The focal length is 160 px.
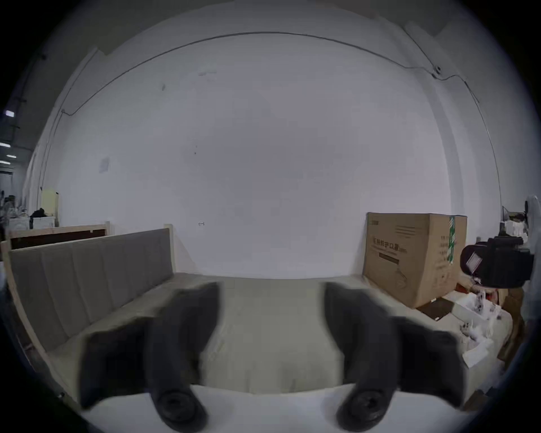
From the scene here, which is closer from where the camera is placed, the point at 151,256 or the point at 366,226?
the point at 151,256

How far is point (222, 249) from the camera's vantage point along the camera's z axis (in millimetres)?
1104

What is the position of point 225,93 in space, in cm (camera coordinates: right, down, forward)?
(-38.9, -107.0, 107.8)

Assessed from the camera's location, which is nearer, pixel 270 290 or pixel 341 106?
pixel 270 290

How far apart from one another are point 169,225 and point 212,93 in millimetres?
1186

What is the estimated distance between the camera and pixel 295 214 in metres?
1.103

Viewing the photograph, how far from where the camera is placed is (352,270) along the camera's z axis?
1.113m

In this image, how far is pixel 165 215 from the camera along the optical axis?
1.098 meters

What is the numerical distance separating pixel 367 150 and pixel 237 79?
1287 millimetres

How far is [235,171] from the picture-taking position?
109.4 centimetres

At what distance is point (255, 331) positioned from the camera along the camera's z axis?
524 mm

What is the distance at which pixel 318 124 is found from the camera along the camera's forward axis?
1083mm

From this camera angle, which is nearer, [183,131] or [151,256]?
[151,256]

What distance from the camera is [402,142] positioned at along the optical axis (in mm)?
1055

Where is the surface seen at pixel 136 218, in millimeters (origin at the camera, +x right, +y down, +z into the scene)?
(-1190, 12, 1099)

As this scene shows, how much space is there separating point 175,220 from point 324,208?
44.32 inches

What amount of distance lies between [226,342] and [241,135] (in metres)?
1.241

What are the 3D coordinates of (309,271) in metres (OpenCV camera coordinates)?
(0.284, 0.400, 1.109)

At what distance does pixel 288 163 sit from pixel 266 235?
1.743 feet

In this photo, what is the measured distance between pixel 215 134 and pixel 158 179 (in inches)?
23.39

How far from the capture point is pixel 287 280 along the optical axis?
3.467ft
